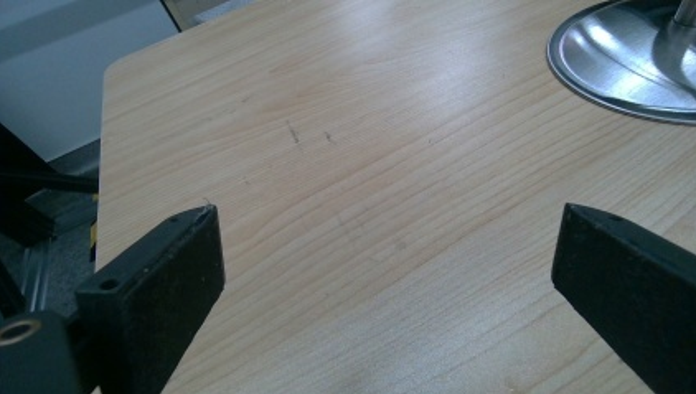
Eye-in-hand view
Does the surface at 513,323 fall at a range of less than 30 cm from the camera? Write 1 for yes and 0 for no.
1
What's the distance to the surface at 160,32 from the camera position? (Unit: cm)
119.5 cm
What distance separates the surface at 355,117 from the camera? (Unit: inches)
10.0 in
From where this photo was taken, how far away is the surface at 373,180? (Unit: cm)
21.5 cm
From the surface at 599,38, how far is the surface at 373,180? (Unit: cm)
18.9 cm
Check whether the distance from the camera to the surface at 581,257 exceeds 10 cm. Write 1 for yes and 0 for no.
0
